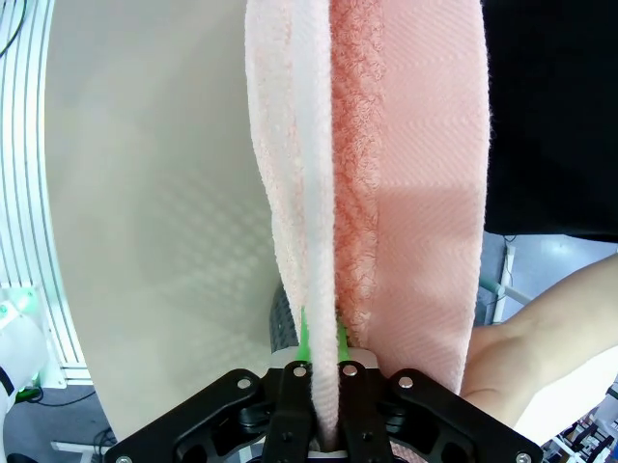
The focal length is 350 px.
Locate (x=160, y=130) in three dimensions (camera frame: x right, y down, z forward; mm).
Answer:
(-196, -140, 415)

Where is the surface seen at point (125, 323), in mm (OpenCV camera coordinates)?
(-277, 130, 463)

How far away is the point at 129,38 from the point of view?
37.0 centimetres

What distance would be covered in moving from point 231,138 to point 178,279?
0.687 feet

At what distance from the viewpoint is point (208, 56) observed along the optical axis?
406mm

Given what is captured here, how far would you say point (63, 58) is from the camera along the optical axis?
0.349m

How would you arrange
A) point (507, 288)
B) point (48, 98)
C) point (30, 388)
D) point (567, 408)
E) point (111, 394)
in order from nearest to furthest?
point (48, 98) → point (111, 394) → point (30, 388) → point (567, 408) → point (507, 288)

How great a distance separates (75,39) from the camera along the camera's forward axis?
34.6 centimetres

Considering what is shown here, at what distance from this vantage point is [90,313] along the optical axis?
0.445 m

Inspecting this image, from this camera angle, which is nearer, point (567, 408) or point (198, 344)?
point (198, 344)

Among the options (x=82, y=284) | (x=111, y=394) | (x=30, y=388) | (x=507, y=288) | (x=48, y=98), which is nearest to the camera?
(x=48, y=98)

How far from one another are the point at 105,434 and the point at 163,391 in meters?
1.511

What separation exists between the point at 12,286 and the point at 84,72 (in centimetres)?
46.0

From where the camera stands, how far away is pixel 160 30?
1.243 ft

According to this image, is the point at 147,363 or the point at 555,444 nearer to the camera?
the point at 147,363

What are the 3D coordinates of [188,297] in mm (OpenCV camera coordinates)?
(-175, 87, 480)

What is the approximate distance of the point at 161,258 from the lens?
456 millimetres

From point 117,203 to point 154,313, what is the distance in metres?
0.170

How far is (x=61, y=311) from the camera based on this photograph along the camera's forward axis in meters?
0.556

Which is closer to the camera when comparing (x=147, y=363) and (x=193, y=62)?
(x=193, y=62)

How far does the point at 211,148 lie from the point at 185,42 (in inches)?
5.96

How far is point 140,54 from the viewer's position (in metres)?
0.381

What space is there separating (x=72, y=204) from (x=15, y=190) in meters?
0.238
